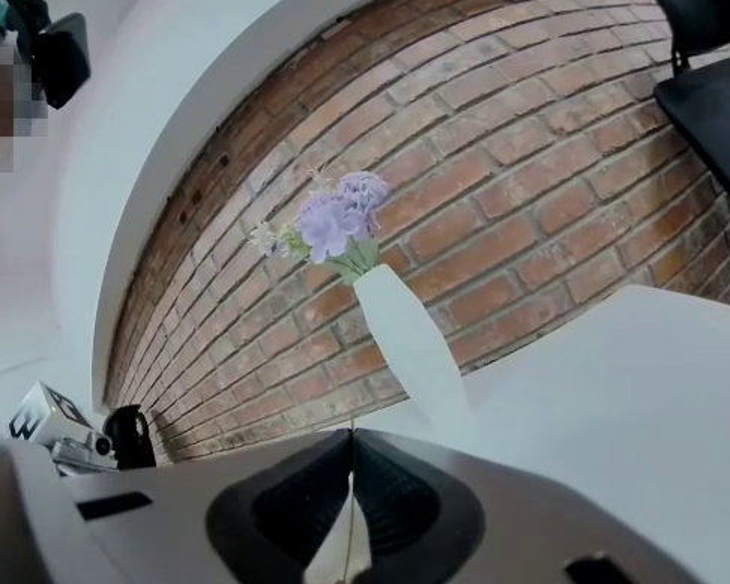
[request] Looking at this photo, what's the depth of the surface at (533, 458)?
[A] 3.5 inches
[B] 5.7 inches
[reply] [B] 5.7 inches
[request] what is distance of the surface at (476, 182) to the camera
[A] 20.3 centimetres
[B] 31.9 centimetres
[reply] [B] 31.9 centimetres
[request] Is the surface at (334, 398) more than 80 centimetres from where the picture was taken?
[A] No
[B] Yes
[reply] [A] No
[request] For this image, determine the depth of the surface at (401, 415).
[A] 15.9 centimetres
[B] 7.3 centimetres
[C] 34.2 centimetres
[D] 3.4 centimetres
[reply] [C] 34.2 centimetres
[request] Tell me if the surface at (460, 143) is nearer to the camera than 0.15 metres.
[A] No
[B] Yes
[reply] [A] No
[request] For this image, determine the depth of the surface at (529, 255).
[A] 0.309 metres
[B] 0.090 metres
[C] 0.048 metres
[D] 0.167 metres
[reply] [A] 0.309 metres
